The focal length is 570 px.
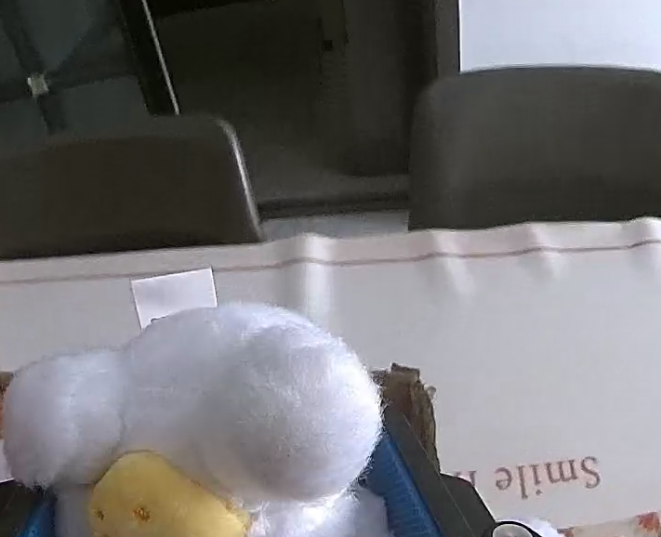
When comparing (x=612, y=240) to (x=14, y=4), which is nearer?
(x=612, y=240)

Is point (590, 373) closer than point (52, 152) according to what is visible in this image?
Yes

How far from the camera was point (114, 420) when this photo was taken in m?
0.087

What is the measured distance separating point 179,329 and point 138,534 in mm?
36

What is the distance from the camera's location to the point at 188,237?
561mm

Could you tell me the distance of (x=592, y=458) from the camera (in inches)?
14.53

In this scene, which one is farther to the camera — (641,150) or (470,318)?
(641,150)

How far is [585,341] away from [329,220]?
3.910ft

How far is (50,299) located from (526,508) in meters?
0.471

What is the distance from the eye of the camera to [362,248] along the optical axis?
0.539 metres

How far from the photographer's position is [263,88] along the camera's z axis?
2.239 m

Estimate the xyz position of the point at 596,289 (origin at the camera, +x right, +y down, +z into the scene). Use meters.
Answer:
(0.242, 0.018, 0.479)

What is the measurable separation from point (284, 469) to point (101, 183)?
0.525 metres

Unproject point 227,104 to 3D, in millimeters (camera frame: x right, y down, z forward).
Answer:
(-394, -651, 2178)

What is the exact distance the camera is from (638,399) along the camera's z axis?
39.7cm

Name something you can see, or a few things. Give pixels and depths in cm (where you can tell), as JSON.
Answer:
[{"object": "white plush toy", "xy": [219, 504], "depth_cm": 8.3}, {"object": "box", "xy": [410, 397]}]

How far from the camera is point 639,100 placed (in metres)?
0.541

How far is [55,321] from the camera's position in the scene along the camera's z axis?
505 mm
